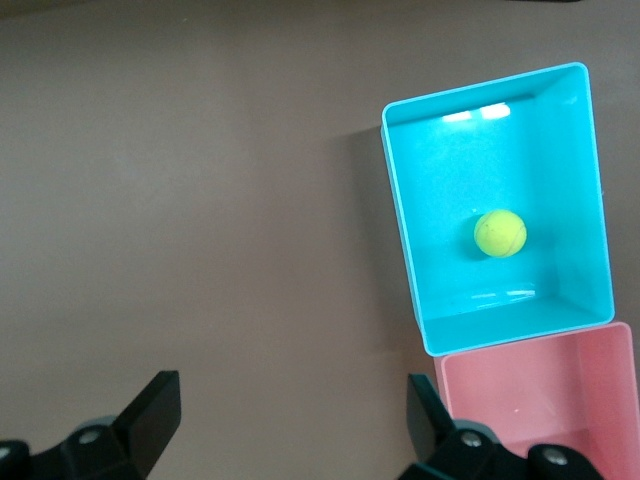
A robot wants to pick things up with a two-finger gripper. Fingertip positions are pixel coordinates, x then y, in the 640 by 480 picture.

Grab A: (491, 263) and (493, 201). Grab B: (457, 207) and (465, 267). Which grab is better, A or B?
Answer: A

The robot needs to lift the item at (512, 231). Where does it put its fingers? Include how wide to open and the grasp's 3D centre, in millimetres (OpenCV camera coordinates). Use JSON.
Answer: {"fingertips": [[488, 262], [505, 202]], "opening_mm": 87, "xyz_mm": [244, -12, 539]}

